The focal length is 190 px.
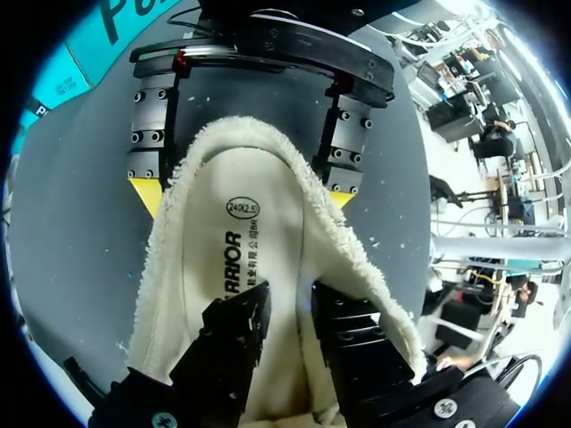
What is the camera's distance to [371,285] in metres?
0.08

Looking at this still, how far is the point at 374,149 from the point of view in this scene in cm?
15.7

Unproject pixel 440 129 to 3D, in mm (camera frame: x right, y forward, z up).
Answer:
(1563, 1340, 936)

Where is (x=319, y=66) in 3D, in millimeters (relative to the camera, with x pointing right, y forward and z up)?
(12, 59, 64)

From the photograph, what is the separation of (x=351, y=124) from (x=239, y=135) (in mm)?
58

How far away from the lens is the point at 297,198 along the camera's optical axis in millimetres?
102

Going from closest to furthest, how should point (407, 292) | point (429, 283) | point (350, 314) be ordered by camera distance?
point (350, 314), point (407, 292), point (429, 283)

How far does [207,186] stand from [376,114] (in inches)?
7.01

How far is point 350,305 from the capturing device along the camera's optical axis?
0.250 feet

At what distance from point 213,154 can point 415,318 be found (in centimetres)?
26.8

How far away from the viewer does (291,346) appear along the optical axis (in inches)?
3.98

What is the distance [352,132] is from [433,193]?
100.3 cm

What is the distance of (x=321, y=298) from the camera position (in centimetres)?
8.6

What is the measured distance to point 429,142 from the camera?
54.93 inches

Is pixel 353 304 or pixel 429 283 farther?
pixel 429 283

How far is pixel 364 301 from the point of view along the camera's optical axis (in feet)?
0.26

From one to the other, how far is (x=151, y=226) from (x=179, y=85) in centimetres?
11.4

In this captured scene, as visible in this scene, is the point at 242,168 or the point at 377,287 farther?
the point at 242,168

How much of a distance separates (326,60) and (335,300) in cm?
10.7

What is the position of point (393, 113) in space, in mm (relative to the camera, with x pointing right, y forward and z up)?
(123, 175, 126)

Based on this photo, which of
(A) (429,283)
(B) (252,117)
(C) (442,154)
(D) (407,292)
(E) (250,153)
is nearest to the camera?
(E) (250,153)

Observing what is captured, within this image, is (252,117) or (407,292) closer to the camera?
(252,117)

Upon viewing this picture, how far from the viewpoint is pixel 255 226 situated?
10.2 centimetres
